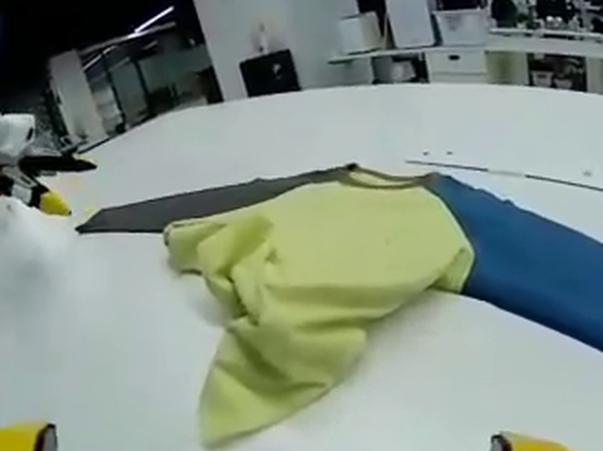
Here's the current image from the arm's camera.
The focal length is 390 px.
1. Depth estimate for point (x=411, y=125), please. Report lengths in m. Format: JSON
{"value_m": 0.665}
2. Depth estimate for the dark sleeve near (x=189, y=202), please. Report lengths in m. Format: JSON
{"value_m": 0.561}
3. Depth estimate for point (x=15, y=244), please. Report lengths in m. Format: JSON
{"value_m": 0.628}
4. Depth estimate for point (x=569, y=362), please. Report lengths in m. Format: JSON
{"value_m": 0.183}
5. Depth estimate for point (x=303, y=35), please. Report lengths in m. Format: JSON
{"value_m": 2.653}
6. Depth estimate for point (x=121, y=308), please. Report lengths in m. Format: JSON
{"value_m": 0.343}
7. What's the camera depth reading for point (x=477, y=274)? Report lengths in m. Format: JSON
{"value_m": 0.265}
